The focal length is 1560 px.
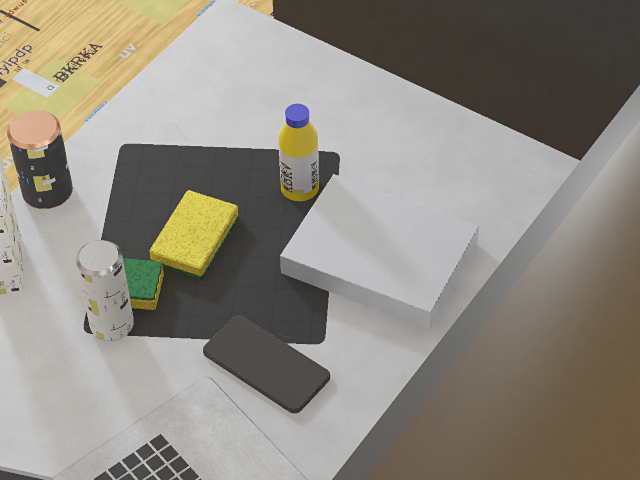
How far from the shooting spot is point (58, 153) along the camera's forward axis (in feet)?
6.386

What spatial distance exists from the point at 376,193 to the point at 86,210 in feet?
1.228

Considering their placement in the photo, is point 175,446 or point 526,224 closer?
point 175,446

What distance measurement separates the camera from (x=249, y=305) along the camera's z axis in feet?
6.248

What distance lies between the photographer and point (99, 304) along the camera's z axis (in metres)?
1.813

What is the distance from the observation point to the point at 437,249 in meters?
1.910

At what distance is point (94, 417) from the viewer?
5.922 ft

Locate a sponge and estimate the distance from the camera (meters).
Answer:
(194, 234), 1.946 meters

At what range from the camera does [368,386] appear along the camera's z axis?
5.994 ft

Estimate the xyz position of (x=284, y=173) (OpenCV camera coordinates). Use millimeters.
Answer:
(-45, -85, 1981)

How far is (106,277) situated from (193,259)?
0.169 metres

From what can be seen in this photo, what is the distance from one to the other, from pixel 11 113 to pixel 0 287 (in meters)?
1.455

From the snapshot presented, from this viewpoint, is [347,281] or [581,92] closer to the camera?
[347,281]

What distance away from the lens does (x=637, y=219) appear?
153.0cm

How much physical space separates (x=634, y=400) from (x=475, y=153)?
1.251ft

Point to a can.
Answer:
(105,290)

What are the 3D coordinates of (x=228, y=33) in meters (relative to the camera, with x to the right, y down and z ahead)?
(-0.130, -0.293, 2.213)

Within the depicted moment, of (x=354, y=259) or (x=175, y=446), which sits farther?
(x=354, y=259)

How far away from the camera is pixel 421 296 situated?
1865 millimetres
